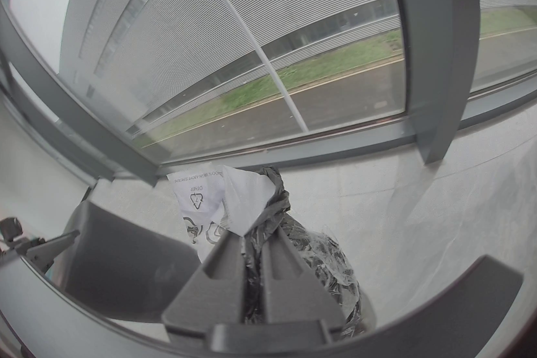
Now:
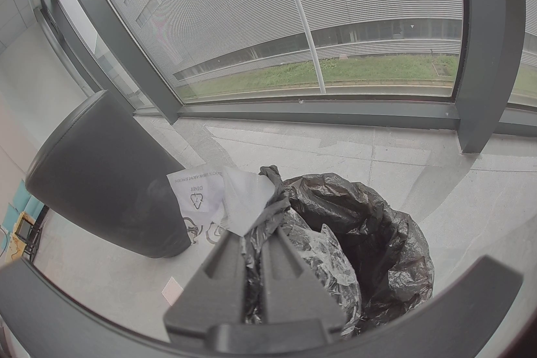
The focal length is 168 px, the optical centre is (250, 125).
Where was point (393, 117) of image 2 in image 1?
[352, 150]
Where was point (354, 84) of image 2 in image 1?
[309, 126]
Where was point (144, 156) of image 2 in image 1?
[141, 253]
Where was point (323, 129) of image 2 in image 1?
[291, 173]
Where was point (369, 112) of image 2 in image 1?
[328, 150]
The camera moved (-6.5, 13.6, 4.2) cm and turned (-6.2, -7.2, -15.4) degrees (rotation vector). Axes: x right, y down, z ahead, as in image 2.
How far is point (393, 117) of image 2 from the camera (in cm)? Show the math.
Same point in image 1: (352, 150)
Lens distortion: too large to triangulate
Depth: about 38.3 cm
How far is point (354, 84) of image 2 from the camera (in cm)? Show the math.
Same point in image 1: (309, 126)
Lens distortion: too large to triangulate
Depth: about 46.1 cm
